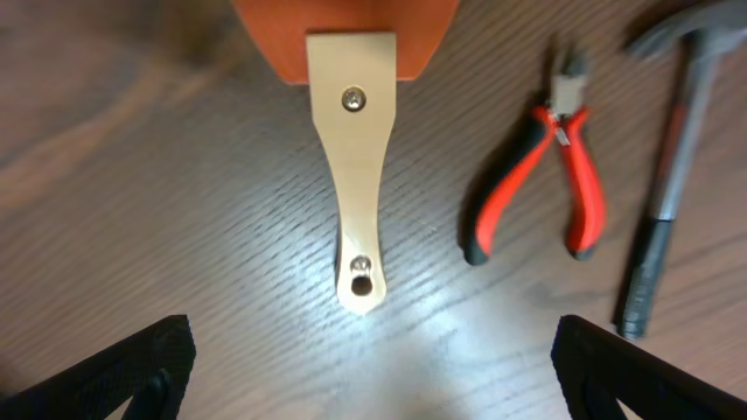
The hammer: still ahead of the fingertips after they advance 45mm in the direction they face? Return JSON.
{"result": true}

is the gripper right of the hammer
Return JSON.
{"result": false}

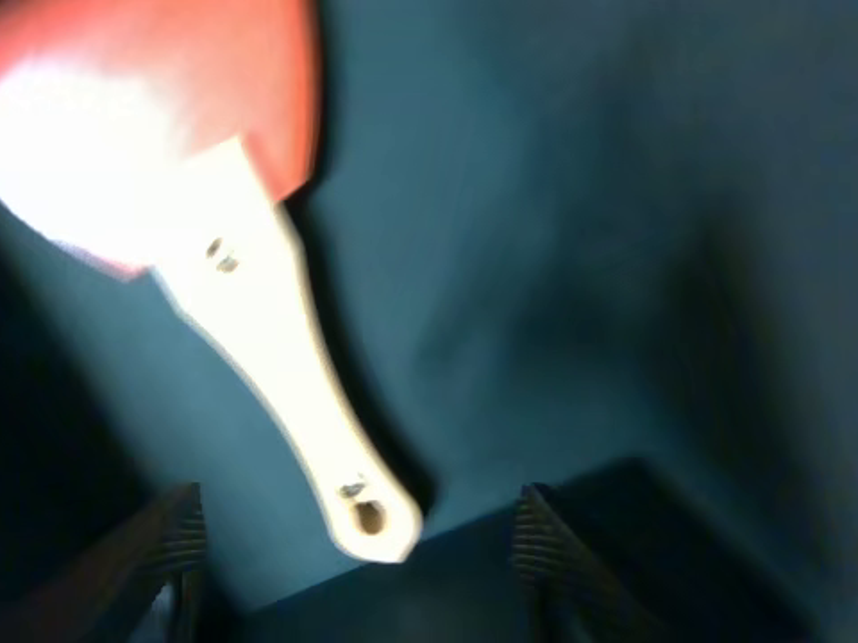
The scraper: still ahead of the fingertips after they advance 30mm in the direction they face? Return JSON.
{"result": true}

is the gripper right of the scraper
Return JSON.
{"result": true}

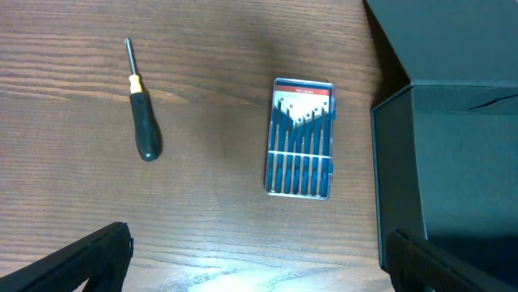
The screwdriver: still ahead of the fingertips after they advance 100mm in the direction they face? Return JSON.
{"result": true}

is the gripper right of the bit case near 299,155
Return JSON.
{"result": false}

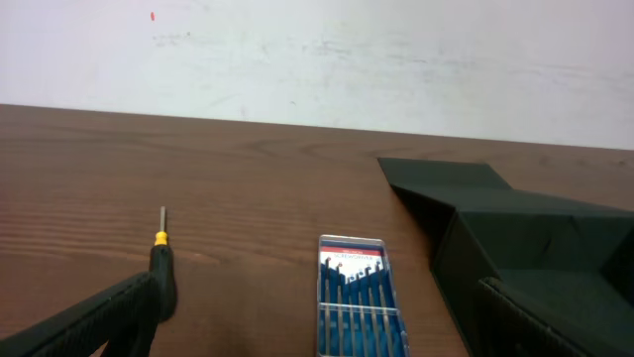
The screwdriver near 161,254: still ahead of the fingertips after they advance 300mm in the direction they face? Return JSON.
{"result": false}

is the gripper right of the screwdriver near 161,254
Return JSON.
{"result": true}

